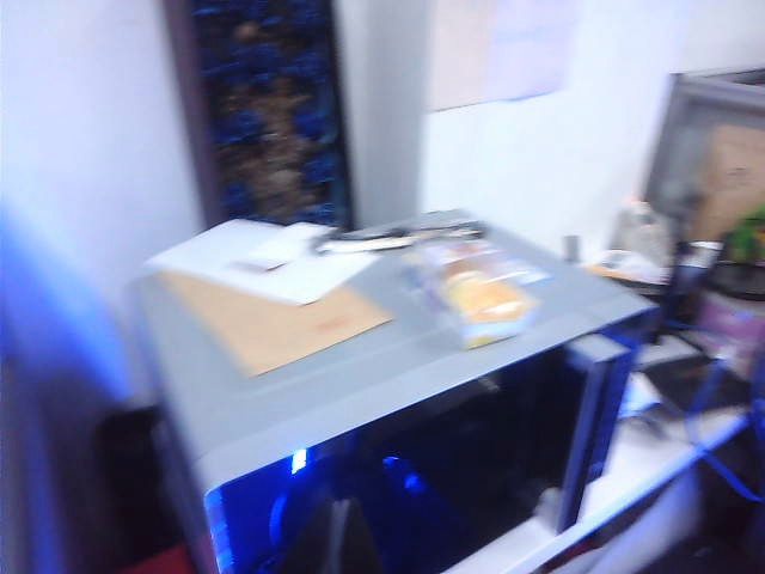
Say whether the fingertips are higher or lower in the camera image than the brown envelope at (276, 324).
lower
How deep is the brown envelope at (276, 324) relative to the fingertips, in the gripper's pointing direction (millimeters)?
355 mm
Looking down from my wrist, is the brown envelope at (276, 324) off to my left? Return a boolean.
true
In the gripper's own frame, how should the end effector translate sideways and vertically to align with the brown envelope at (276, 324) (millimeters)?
101 mm left / 192 mm down
